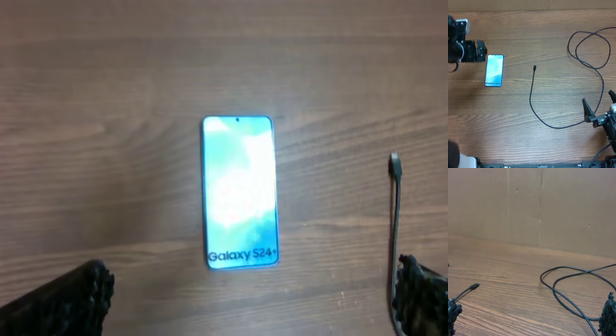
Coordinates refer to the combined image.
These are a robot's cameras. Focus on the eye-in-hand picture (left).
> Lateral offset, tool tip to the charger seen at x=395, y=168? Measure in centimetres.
Roughly 16.3 centimetres to the right.
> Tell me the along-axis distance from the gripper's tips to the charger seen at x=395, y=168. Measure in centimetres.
24.8 centimetres ahead.
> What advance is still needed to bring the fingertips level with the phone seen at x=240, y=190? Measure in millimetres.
Approximately 203 millimetres.
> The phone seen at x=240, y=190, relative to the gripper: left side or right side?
I'm going with left.
